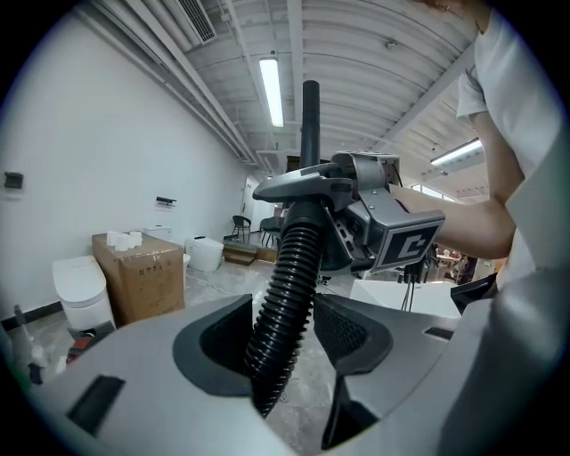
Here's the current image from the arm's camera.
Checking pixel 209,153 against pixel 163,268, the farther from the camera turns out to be pixel 209,153.
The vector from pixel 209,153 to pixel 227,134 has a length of 0.500 m.
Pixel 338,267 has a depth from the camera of 0.138 m.
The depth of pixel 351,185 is 0.131 m.
